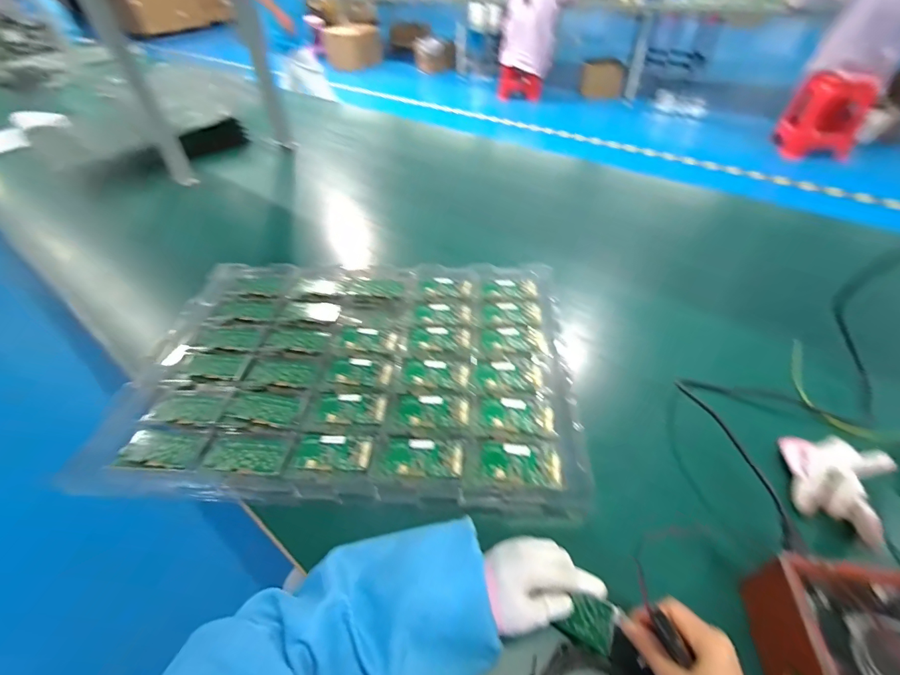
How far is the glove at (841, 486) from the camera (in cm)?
46.6
